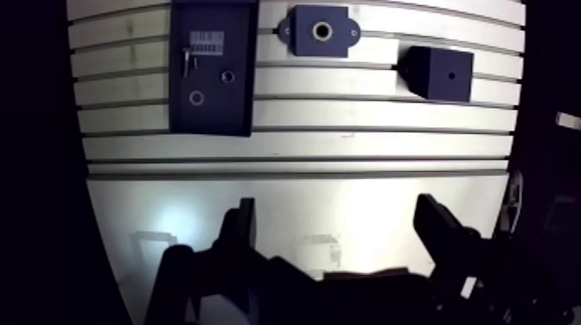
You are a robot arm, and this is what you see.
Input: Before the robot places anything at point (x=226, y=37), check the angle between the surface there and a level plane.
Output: approx. 3°
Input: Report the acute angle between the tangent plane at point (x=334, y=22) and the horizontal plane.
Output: approx. 1°
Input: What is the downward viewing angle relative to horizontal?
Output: approx. 71°
